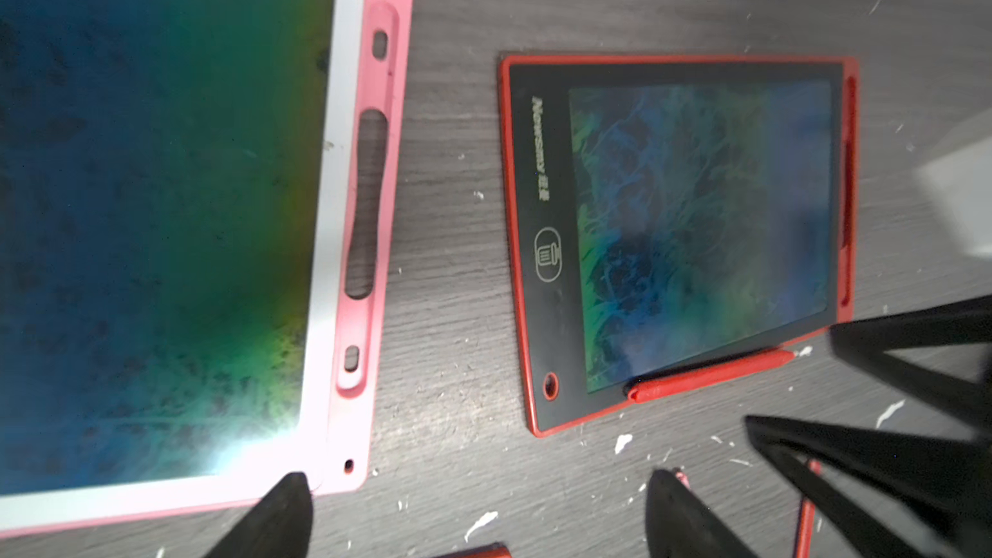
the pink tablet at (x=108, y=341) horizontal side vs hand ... Left
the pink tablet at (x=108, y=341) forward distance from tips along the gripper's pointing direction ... 3.6 cm
